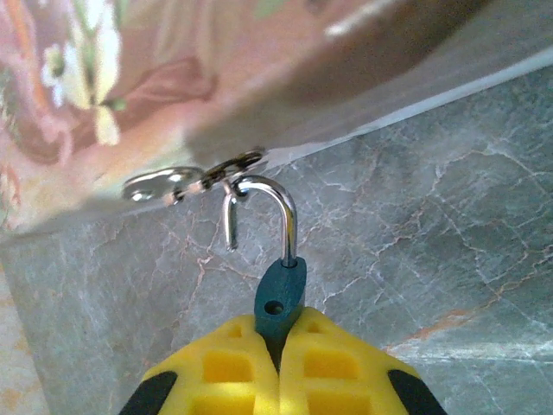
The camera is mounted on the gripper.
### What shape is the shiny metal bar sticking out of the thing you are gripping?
Hook-like U shape

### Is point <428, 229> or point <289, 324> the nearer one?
Point <289, 324>

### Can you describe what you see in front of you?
My yellow gripper fingers are holding a dark teal padlock with its silver shackle open, near a metal latch on an object with a floral print. Beneath them is a grey, marble-patterned surface with pale and rusty veins.

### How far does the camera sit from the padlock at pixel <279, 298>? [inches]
3.3 in

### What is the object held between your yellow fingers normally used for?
Locking things shut

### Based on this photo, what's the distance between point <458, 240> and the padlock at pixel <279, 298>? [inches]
2.5 in

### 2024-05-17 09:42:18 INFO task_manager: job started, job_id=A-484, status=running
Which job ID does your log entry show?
The log entry shows job ID A-484.

